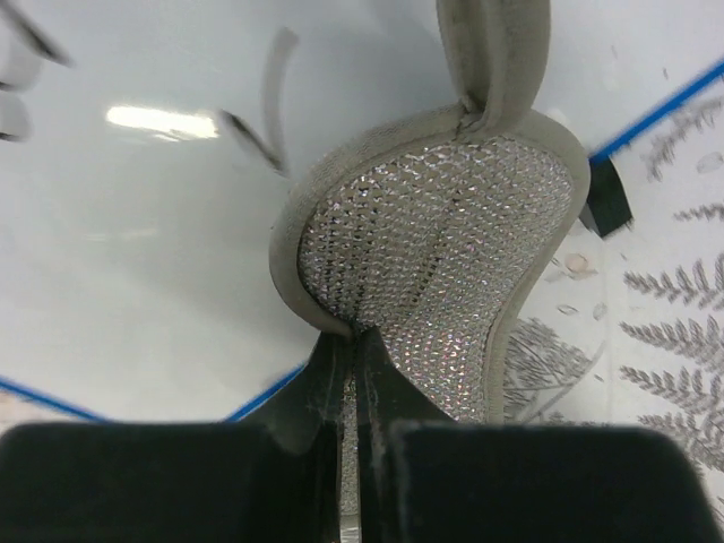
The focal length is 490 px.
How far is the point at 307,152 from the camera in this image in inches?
5.98

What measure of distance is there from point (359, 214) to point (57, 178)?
3.81 inches

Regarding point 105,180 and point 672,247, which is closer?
point 105,180

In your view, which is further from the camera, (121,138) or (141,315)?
(141,315)

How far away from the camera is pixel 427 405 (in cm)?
8.8

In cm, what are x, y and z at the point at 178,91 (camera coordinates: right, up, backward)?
(-5.1, 5.0, -13.4)

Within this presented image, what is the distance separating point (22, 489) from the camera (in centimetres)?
3.1

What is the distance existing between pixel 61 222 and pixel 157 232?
0.029 meters

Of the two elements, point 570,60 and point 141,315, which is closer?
point 570,60

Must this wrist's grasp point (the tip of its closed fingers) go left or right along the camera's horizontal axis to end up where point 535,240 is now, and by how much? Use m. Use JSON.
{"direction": "right", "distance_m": 0.050}

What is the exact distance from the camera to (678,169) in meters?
0.185

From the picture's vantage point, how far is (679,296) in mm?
188

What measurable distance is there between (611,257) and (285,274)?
0.139m

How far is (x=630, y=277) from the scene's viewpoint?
19.3 centimetres

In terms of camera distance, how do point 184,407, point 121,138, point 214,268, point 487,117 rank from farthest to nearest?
point 184,407 > point 214,268 > point 121,138 > point 487,117

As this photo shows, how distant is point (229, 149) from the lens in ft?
0.483

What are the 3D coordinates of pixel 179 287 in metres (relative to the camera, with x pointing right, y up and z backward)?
(-0.067, -0.006, -0.177)

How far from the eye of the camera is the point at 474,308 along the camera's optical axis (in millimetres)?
142

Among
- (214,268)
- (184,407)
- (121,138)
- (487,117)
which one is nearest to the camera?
(487,117)

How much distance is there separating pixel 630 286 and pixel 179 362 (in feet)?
0.605

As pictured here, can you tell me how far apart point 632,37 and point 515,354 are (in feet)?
0.406

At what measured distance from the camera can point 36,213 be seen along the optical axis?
15.0 centimetres

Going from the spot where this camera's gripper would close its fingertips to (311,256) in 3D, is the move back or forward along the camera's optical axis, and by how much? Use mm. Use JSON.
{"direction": "back", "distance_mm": 31}

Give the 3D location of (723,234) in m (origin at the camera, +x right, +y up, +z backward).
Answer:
(0.134, 0.014, -0.182)

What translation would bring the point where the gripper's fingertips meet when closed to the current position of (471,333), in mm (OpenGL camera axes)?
(36, 1, 1)

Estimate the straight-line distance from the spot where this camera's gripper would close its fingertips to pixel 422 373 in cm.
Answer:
2.5

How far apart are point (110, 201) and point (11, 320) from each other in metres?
0.066
